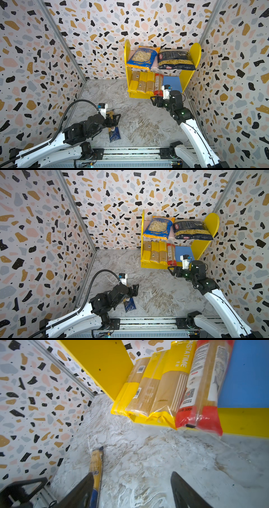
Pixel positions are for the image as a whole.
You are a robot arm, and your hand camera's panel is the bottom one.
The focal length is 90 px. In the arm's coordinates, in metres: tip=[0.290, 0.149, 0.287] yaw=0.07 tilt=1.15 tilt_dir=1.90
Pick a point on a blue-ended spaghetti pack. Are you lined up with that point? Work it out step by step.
Blue-ended spaghetti pack: at (96, 463)
Going straight down, the gripper lands at: (174, 488)
Gap right in the picture: about -0.326 m
Gap up in the picture: about 0.097 m
Picture right, in the arm's axes = (cos(yaw), sin(yaw)) = (cos(0.07), sin(0.07)) = (0.998, 0.070)
Picture up, in the arm's axes = (-sin(yaw), cos(yaw)) = (-0.070, 0.998)
Move = gap right * picture right + gap up * picture up = -0.326 * (0.998, 0.070) + 0.097 * (-0.070, 0.998) = (-0.332, 0.074) m
New position = tip + move = (0.290, 0.149) + (-0.332, 0.074) = (-0.042, 0.223) m
Length of the move = sqrt((-0.332)^2 + 0.074^2) = 0.340 m
Lined up (within 0.02 m)? 0.340 >= 0.02, so no
